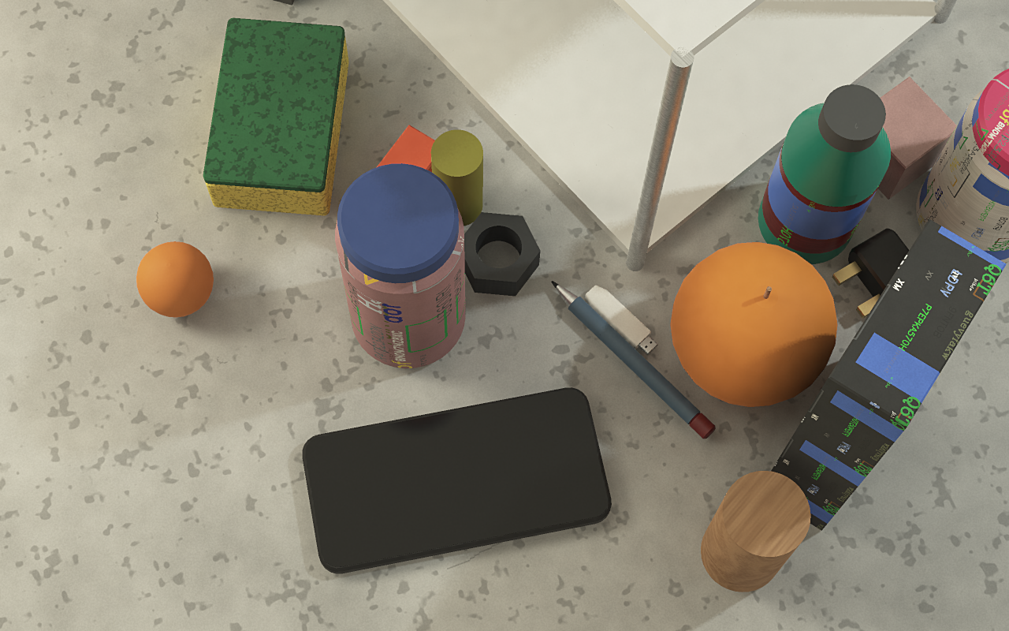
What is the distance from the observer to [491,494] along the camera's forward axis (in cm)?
84.2

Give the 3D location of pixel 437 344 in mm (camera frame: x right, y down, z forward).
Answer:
(-34, 15, 848)

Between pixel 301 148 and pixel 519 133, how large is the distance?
0.123 m

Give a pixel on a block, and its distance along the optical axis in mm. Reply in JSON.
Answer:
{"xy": [912, 135], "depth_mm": 884}

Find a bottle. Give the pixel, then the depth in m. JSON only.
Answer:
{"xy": [826, 174], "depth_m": 0.811}

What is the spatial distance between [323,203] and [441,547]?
0.197 metres

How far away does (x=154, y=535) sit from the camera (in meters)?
0.840

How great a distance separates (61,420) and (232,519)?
106 millimetres

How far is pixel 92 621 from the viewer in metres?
0.824

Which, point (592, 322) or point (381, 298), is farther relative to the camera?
point (592, 322)

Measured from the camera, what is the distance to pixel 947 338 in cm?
69.0

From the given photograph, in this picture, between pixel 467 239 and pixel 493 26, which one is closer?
pixel 467 239

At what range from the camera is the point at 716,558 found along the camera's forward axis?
80.6 cm

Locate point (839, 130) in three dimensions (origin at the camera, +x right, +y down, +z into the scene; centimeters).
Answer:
(16.0, -8.8, 78.8)

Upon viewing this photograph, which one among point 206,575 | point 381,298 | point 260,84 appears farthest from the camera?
point 260,84

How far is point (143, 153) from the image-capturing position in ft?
3.008

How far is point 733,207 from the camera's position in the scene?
0.911 meters

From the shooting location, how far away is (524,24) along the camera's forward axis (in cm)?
94.1

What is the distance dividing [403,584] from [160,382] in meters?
0.169
